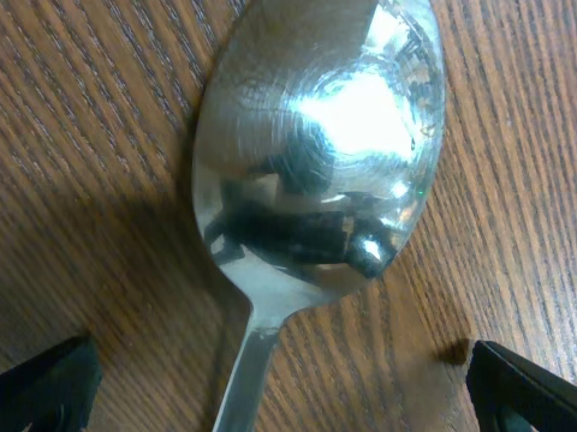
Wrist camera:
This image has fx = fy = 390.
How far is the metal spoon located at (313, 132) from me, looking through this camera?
Approximately 7.1 centimeters.
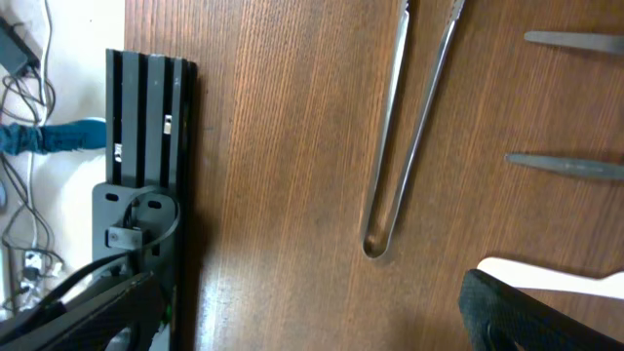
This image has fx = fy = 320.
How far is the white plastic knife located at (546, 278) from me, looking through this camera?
Approximately 25.4 centimeters.
